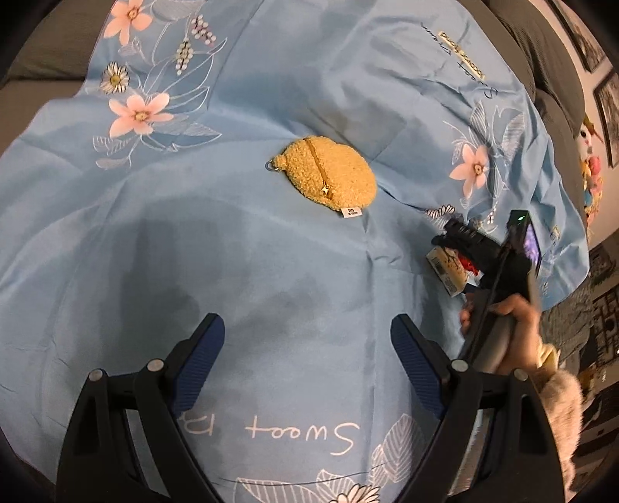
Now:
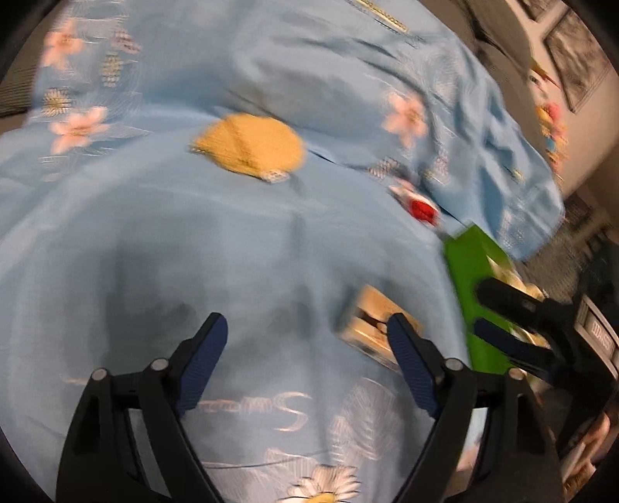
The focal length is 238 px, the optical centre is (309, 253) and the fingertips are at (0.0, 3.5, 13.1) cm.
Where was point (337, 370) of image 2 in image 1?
[387, 406]
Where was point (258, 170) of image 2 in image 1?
[333, 201]
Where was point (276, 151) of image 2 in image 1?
[351, 183]
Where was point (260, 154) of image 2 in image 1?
[336, 184]
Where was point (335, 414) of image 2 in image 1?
[379, 444]
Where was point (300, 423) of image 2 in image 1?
[349, 449]
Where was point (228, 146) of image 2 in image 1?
[305, 170]
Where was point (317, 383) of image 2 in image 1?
[369, 415]
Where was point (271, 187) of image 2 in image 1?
[345, 222]
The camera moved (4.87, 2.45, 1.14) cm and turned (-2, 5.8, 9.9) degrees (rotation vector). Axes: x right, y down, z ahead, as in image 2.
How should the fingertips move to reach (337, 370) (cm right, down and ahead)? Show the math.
Match in image 1: (387, 406)
Lens distortion: too large to triangulate
Depth ~ 17.2 cm
Right of the camera ~ 2.2 cm
Down from the camera ~ 9.4 cm
Offset = (right, down, depth) - fingertips = (2.2, 9.4, 17.2) - (0.0, 3.5, 13.1) = (2.2, 5.9, 4.1) cm
Would closing now pinch that exact spot? no
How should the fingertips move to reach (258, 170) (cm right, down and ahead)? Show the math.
Match in image 1: (333, 201)
Lens distortion: too large to triangulate
Depth ~ 24.4 cm
Right of the camera ~ -5.6 cm
Down from the camera ~ -9.1 cm
Offset = (right, down, depth) - fingertips = (-5.6, -9.1, 24.4) - (0.0, 3.5, 13.1) = (-5.6, -12.6, 11.3) cm
Would closing now pinch that exact spot? no
